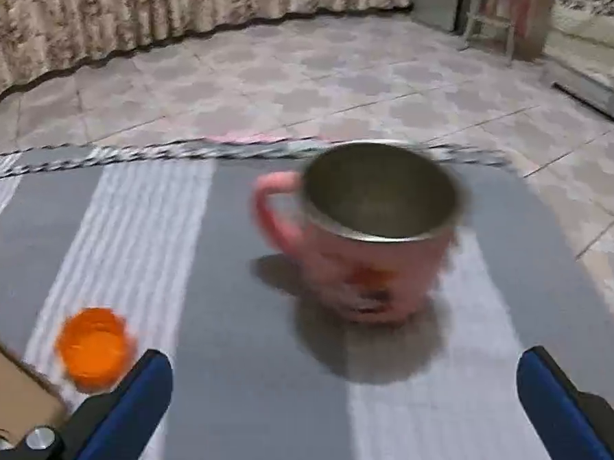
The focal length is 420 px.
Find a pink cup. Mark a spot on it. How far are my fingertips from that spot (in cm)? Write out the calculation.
Where the fingertips would meet: pixel (345, 342), depth ≈ 12.9 cm
Pink cup: pixel (376, 243), depth ≈ 16.4 cm
Forward = object depth − fingertip depth = 16.4 − 12.9 = 3.5 cm
Right of the fingertips ≈ 1.2 cm
Down from the fingertips ≈ -3.0 cm
Total distance = √(forward² + right² + down²) = √(3.5² + 1.2² + (-3.0)²) = 4.8 cm
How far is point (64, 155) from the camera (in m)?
0.31
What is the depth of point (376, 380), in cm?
19.1
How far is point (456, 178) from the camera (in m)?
0.20
